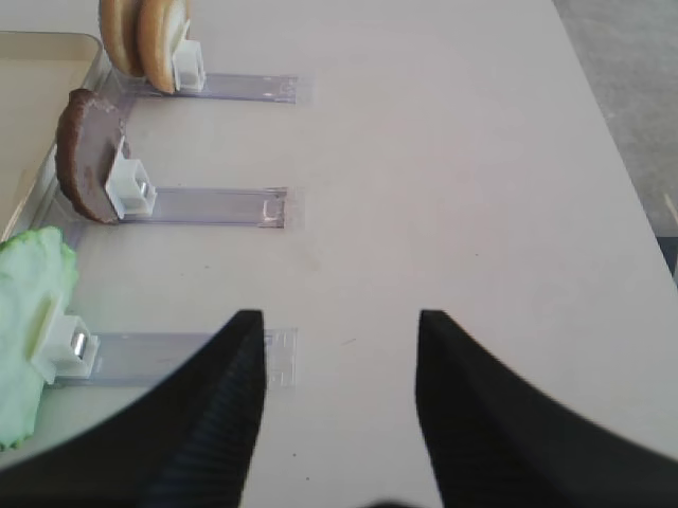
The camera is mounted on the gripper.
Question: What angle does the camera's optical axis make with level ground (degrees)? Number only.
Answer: 55

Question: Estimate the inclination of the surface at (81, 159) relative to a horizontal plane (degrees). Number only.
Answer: 89

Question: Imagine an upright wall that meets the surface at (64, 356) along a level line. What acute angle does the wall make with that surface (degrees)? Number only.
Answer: 5

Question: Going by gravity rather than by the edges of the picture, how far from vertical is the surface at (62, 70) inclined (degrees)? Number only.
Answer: 90

